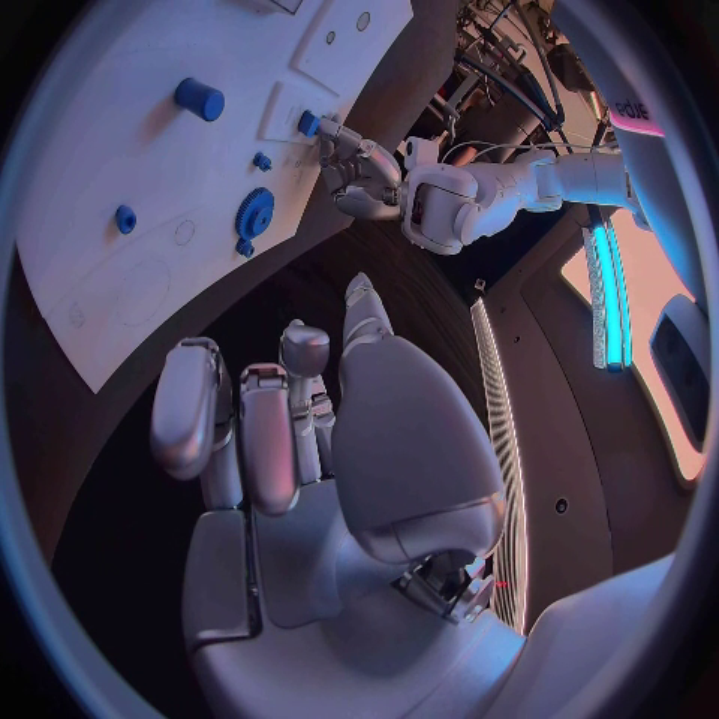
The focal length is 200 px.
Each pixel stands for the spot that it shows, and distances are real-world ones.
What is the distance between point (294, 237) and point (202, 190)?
0.934 feet

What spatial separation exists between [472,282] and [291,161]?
10.141 feet

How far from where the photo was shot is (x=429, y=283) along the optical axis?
6.491 ft

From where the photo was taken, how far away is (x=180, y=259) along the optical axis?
155mm

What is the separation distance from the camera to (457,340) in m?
1.876

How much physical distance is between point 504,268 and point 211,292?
3362 millimetres

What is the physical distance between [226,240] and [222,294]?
0.090m

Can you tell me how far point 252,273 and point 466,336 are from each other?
7.725 feet

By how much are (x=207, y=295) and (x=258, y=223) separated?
0.112m

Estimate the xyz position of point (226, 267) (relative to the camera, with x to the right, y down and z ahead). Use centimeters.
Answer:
(-17.9, -10.3, 24.2)

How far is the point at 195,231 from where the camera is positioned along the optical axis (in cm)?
15.3

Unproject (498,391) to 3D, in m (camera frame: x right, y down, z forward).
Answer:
(1.501, 0.282, 1.770)

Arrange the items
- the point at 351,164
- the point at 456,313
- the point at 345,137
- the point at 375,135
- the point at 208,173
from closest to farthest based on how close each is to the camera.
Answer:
the point at 208,173, the point at 345,137, the point at 351,164, the point at 375,135, the point at 456,313

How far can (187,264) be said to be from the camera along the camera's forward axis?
0.168 m

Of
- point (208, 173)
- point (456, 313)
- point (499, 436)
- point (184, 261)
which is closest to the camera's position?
point (208, 173)

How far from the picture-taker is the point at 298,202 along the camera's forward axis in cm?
31.3

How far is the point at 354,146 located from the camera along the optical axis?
0.206 m

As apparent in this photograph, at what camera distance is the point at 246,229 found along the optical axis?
0.702 feet

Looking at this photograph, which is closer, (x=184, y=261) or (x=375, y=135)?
(x=184, y=261)

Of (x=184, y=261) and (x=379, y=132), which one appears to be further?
(x=379, y=132)

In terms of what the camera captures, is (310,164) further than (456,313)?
No

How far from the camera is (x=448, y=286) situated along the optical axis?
242.0cm

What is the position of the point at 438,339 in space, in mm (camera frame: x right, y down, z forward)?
(701, -124, 1585)
